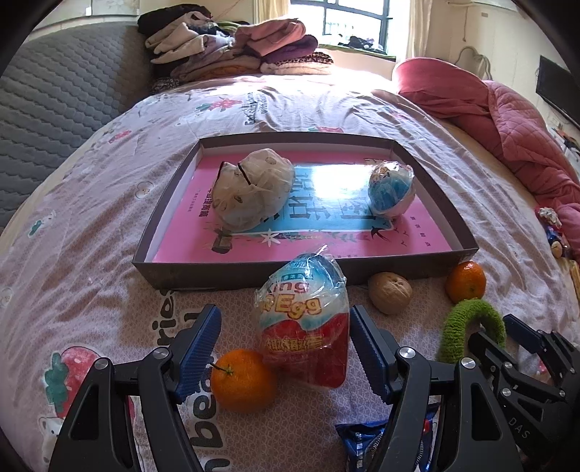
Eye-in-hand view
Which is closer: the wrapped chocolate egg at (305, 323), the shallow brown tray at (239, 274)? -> The wrapped chocolate egg.
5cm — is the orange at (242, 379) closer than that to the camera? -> No.
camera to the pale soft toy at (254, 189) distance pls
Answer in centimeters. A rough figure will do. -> Around 19cm.
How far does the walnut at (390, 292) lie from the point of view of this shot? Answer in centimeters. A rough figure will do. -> Around 14cm.
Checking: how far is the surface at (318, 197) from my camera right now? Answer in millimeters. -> Around 233mm.
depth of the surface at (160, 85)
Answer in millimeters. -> Around 808mm.
